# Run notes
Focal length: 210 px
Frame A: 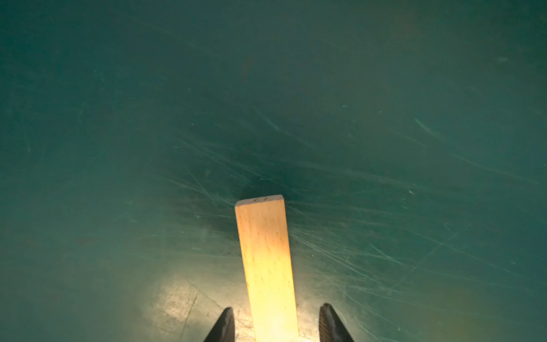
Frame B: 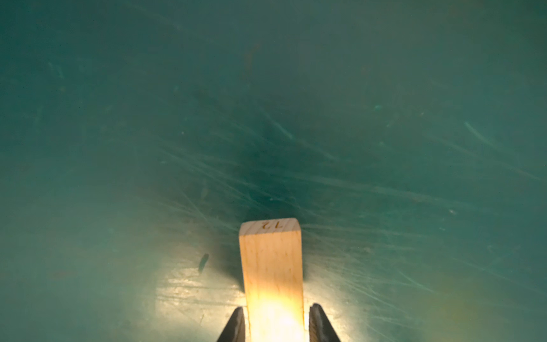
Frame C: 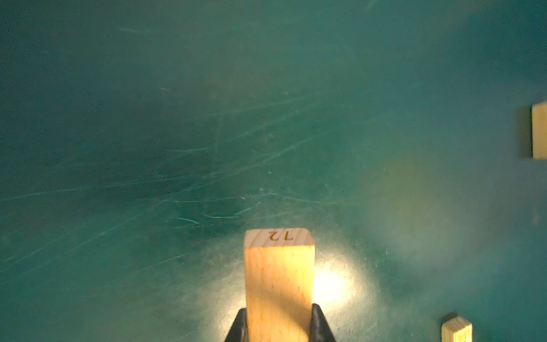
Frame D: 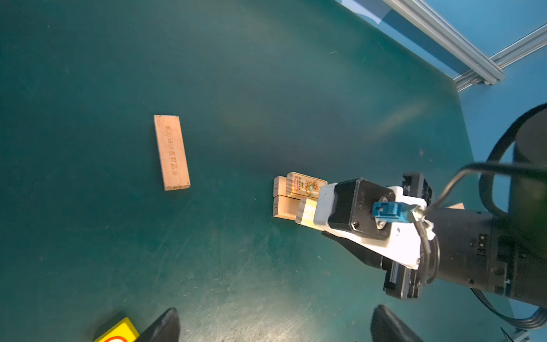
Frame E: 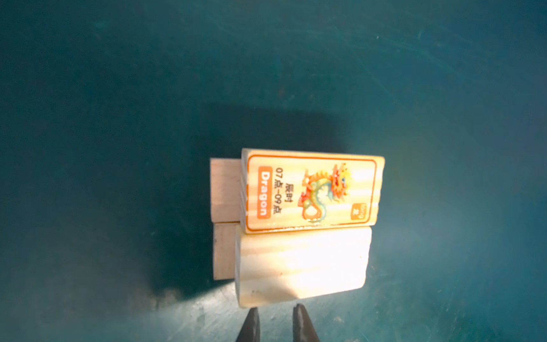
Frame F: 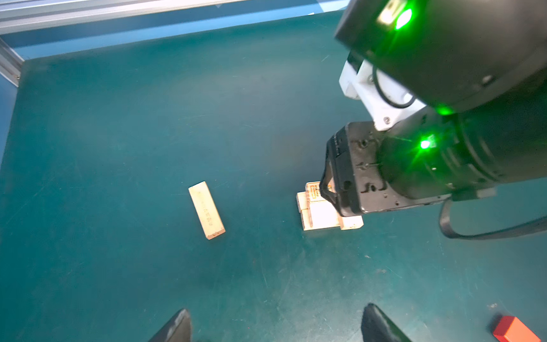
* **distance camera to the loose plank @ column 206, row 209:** 0.291 m
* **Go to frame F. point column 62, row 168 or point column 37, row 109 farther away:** point column 37, row 109
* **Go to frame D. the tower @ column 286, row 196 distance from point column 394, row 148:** 0.305 m
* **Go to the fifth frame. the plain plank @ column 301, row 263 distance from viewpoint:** 0.084 m
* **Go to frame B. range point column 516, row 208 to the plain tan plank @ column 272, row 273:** 0.124 m
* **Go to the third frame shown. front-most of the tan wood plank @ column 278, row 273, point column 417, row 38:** the tan wood plank @ column 278, row 273
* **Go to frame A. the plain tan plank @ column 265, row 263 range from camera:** 0.108 m
